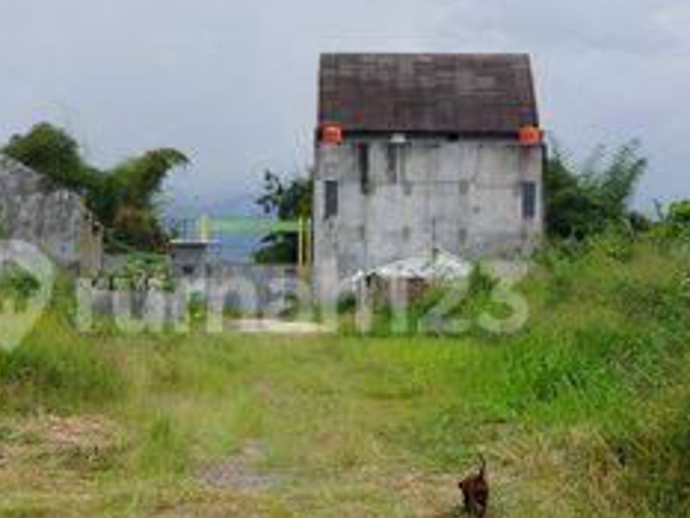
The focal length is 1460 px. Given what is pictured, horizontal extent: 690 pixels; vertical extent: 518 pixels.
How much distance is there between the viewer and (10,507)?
6045 mm

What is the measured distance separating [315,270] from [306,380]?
45.9ft

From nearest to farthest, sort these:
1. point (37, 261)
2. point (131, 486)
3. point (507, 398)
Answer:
1. point (131, 486)
2. point (507, 398)
3. point (37, 261)

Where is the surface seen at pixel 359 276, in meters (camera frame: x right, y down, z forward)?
(0.22, 0.28, 22.82)

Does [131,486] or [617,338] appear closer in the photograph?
[131,486]

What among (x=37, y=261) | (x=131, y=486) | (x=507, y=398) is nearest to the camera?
(x=131, y=486)

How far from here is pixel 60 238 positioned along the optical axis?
19407 millimetres

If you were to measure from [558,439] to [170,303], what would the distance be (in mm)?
10034

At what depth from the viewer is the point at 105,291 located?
15.7 metres

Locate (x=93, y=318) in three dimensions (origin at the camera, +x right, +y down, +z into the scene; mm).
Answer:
(-2276, 536, 13045)

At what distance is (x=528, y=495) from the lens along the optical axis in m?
6.32

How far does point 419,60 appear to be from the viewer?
1097 inches

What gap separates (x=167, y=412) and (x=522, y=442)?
2.47 meters

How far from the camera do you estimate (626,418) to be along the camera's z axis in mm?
6537

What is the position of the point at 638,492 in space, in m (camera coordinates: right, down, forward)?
(1.16, 0.93, 5.89)

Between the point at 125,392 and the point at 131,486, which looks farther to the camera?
the point at 125,392

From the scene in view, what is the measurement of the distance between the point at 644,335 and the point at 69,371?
144 inches

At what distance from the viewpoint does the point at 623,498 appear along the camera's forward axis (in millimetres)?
5863

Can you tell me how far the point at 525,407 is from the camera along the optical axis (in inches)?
345

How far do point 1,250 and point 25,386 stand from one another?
77.7 inches

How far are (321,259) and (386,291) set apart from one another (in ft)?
13.1

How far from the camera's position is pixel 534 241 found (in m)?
25.8
